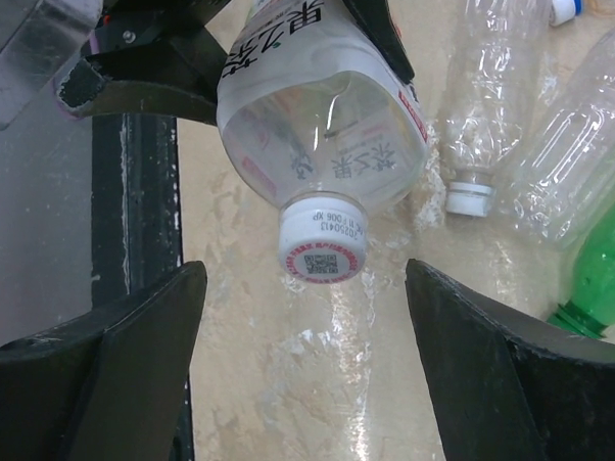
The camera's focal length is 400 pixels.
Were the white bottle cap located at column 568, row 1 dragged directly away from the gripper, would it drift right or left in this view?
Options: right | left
right

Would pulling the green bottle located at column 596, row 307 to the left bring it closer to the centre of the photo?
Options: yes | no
yes

